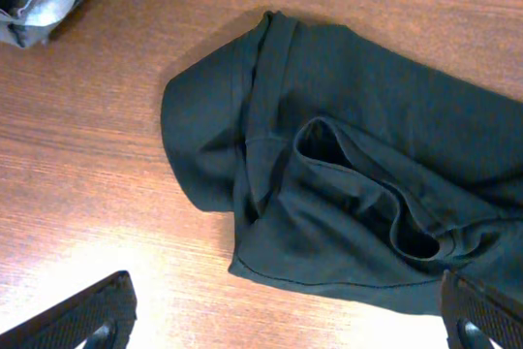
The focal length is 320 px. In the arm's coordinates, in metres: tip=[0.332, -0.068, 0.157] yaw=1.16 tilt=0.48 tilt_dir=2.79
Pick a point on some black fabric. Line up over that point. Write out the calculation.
Black fabric: at (392, 177)
Going straight down, the gripper lands at: (293, 225)
Offset right in the image ≈ 0.074 m
Offset up in the image ≈ 0.035 m
Image right, in the arm's axes = (cos(yaw), sin(yaw)) = (cos(1.16), sin(1.16)) = (0.399, 0.917)
Image up, in the arm's axes = (-sin(yaw), cos(yaw)) = (-0.917, 0.399)
Move = offset right · image right + offset up · image up = 0.074 · (0.399, 0.917) + 0.035 · (-0.917, 0.399) = (-0.003, 0.082) m
New position = tip + move = (0.332, -0.068) + (-0.003, 0.082) = (0.329, 0.014) m
Length of the move = √((-0.003)² + 0.082²) = 0.082 m
Lined up before the move (within 0.02 m)? 0.082 ≥ 0.02, so no
